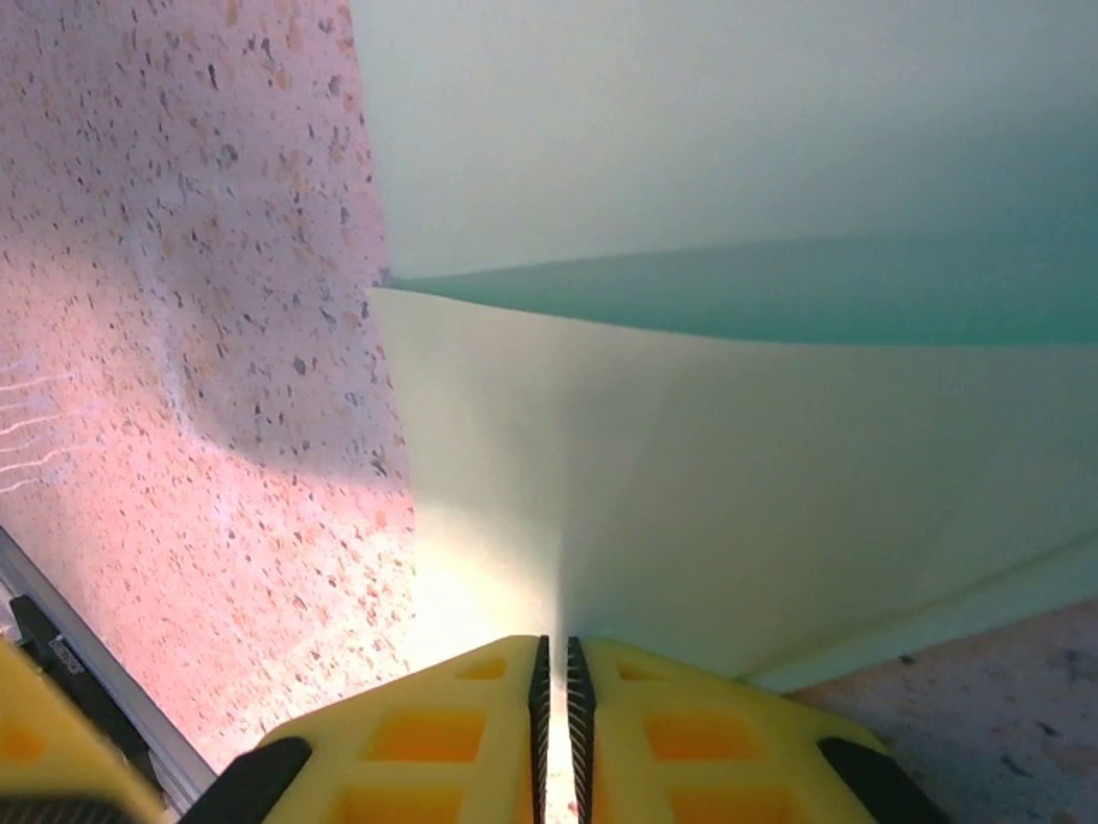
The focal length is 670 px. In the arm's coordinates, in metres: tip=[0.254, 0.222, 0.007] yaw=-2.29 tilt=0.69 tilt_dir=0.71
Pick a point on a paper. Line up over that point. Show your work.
Paper: pixel (733, 507)
Where the gripper would land: (573, 657)
Gap right in the image ~ 0.021 m
Gap up in the image ~ 0.032 m
Image right, in the arm's axes = (cos(yaw), sin(yaw)) = (cos(-2.29), sin(-2.29)) = (-0.659, -0.752)
Image up, in the arm's axes = (-sin(yaw), cos(yaw)) = (0.752, -0.659)
Move = gap right * image right + gap up * image up = 0.021 * (-0.659, -0.752) + 0.032 * (0.752, -0.659) = (0.010, -0.037) m
Target = tip + move = (0.254, 0.222) + (0.010, -0.037) = (0.264, 0.185) m
Distance to move = sqrt(0.010**2 + (-0.037)**2) = 0.038 m
Lined up already (within 0.02 m)? 0.038 >= 0.02, so no
